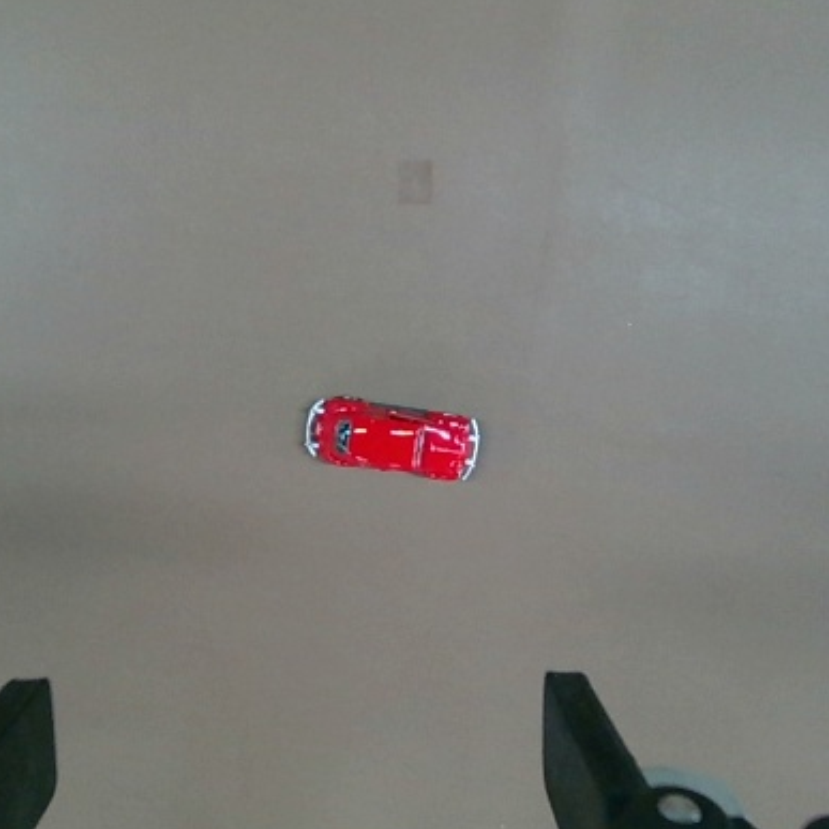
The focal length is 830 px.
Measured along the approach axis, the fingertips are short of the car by 39.1 centimetres.
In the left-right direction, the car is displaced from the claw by 0.7 centimetres right.
